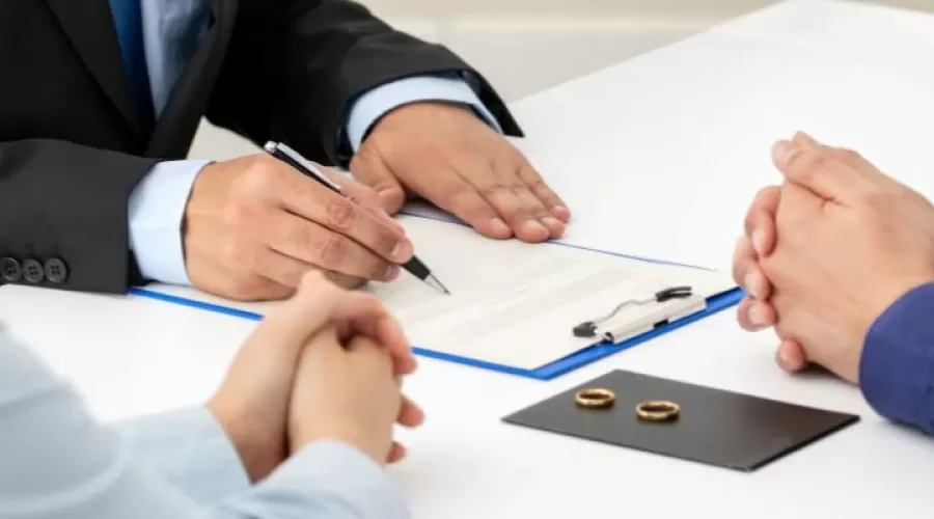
> How far does the blue clipboard @ (536, 375) lie from the point of view of this shot?
1.3 m.
> The black ballpoint pen @ (335, 188) — depth?
1.4 m.
> how far is it the black ballpoint pen @ (335, 188) to the blue clipboard @ (536, 375)
0.2 m.
